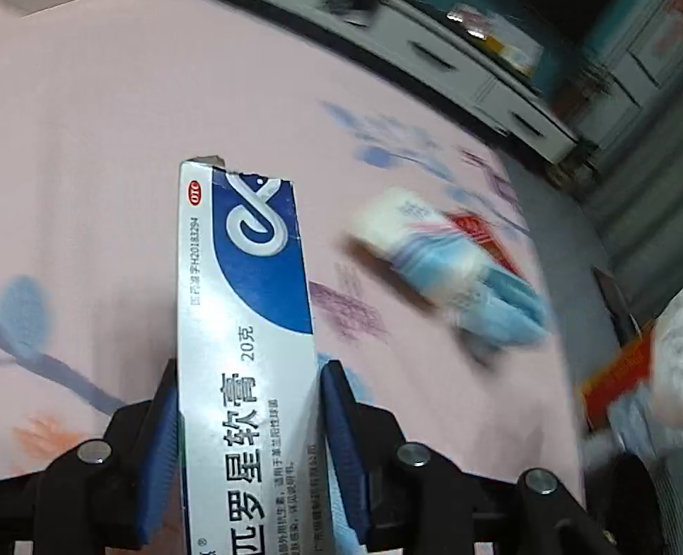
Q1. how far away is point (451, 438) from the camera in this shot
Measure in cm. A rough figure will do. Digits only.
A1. 25

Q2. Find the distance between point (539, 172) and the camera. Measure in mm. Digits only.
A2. 2243

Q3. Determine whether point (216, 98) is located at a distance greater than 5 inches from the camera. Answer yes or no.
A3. Yes

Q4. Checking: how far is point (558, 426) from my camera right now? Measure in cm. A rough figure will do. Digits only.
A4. 32

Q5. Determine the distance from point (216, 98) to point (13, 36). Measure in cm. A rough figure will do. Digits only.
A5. 19

